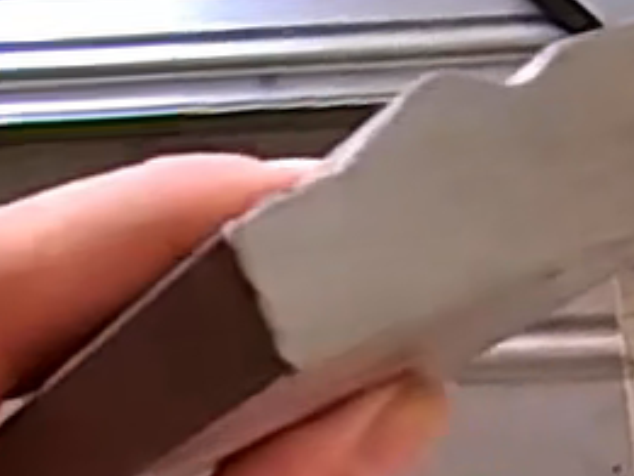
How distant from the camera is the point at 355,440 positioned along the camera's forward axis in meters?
0.17

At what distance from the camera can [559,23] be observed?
0.72m

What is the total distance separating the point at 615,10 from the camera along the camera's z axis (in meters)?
0.71

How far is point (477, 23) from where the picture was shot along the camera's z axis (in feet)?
2.42

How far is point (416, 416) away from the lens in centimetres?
17.5

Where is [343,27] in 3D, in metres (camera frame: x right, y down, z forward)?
(0.013, -0.105, 0.754)

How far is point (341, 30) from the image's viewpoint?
0.75m

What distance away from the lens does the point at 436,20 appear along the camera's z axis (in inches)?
29.25

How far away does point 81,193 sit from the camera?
6.16 inches

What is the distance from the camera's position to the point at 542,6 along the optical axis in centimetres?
72.9
